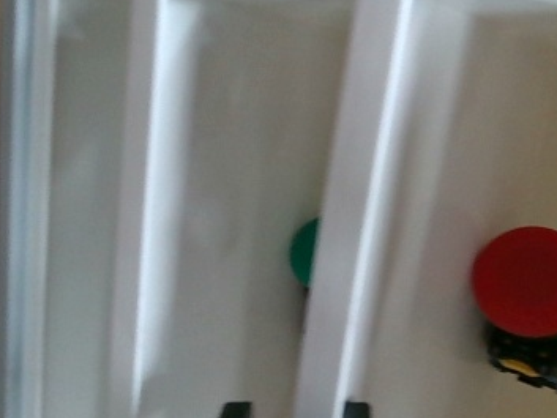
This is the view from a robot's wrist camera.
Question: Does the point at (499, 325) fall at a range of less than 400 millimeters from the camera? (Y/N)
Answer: Y.

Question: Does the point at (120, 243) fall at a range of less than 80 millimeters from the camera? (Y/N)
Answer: N.

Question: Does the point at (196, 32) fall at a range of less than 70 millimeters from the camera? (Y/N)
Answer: N.

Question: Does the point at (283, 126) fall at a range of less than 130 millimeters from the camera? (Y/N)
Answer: N.

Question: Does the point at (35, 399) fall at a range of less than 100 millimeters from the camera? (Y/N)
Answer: N.

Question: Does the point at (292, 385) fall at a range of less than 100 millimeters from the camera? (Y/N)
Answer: N.

